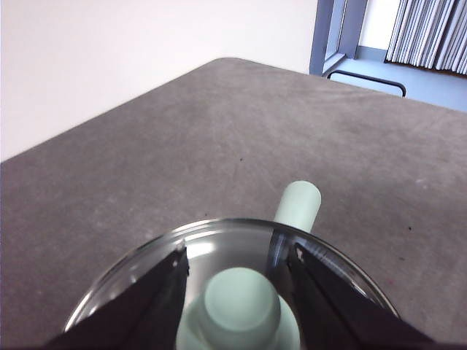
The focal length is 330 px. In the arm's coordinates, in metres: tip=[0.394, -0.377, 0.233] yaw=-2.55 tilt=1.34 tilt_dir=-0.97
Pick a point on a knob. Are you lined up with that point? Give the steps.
Knob: at (241, 306)
Going straight down, the gripper lands at: (242, 271)
Error right in the picture ≈ -0.001 m
Error up in the picture ≈ -0.014 m
Picture right, in the arm's axes = (cos(yaw), sin(yaw)) = (cos(-2.55), sin(-2.55)) = (-0.830, -0.558)
Picture up, in the arm's axes = (-sin(yaw), cos(yaw)) = (0.558, -0.830)
Move = error right · picture right + error up · picture up = -0.001 · (-0.830, -0.558) + (-0.014) · (0.558, -0.830) = (-0.007, 0.012) m
Target = tip + move = (0.394, -0.377) + (-0.007, 0.012) = (0.387, -0.365) m
Length of the move = √((-0.007)² + 0.012²) = 0.014 m
Lined up (within 0.02 m)? 0.014 < 0.02, so yes
